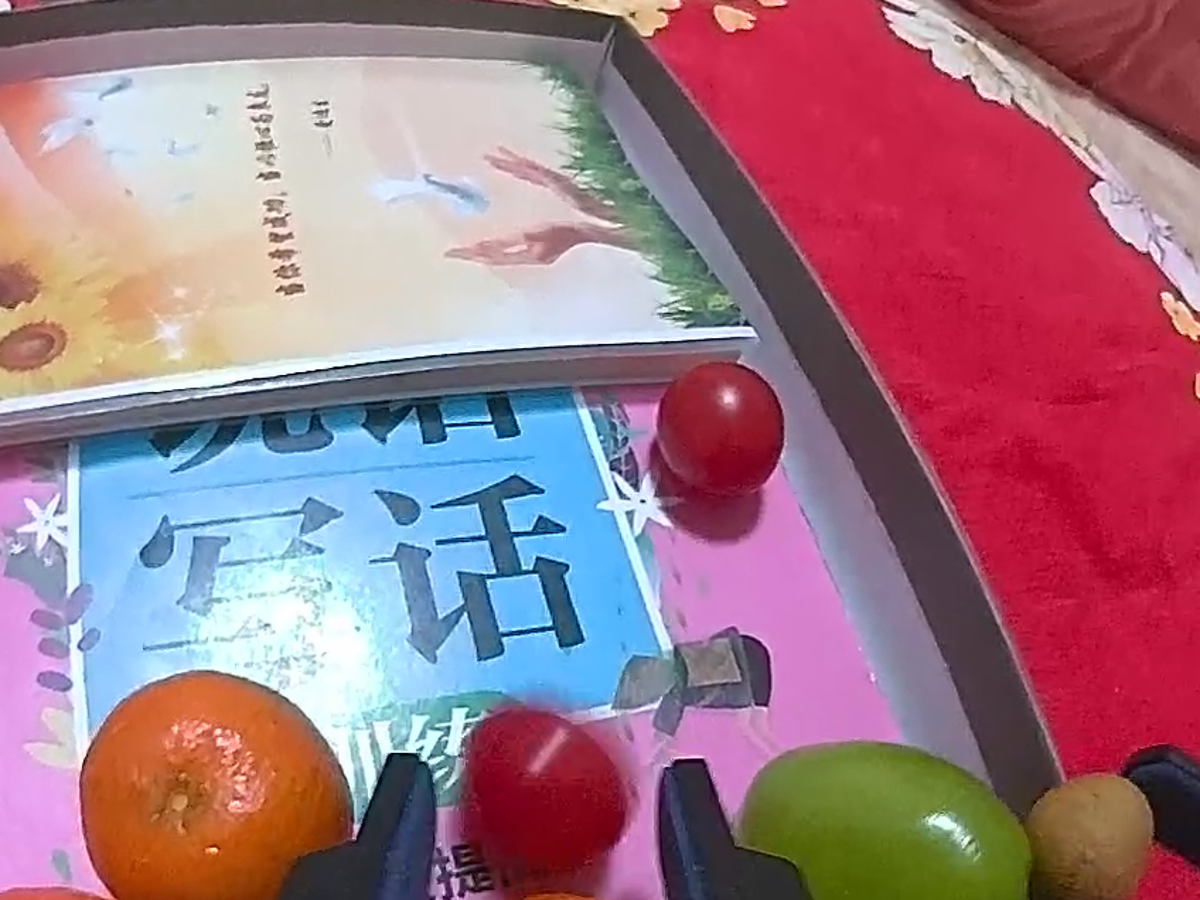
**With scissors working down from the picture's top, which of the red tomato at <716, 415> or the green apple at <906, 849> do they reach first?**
the red tomato

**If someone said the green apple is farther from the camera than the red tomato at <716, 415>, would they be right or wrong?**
wrong

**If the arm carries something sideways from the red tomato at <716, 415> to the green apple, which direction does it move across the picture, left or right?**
right

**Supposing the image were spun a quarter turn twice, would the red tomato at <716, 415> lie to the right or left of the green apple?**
right

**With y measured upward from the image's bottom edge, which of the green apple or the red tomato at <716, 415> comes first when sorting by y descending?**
the red tomato

